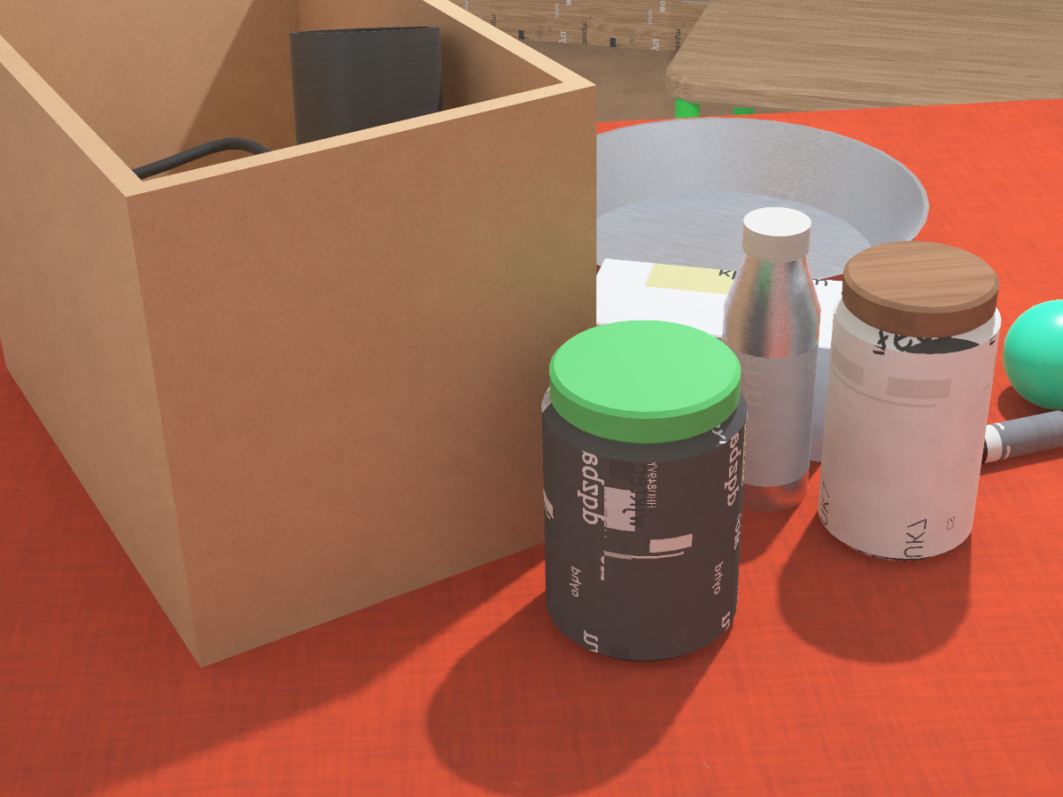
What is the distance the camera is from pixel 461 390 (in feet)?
2.41

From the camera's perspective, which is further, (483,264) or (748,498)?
(748,498)

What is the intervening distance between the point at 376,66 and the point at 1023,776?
1.299 ft

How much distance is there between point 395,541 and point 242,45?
1.061 feet

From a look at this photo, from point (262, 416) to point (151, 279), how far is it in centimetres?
8.1

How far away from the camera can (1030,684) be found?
0.71 metres

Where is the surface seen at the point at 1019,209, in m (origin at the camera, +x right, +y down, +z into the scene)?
(0.314, -0.122, 1.098)

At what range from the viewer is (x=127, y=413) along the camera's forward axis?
2.343 ft

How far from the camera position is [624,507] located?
0.68 metres

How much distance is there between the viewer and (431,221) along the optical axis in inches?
27.05

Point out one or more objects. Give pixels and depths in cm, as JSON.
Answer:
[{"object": "bottle", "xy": [775, 355], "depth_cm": 77.2}]

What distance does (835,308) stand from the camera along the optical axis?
75.3cm

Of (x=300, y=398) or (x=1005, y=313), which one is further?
(x=1005, y=313)

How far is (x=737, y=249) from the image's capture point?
1049mm

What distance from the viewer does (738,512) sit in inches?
27.93

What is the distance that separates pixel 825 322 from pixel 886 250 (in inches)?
3.43

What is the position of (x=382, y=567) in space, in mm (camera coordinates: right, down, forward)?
(-66, 75, 756)

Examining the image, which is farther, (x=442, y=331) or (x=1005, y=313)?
(x=1005, y=313)
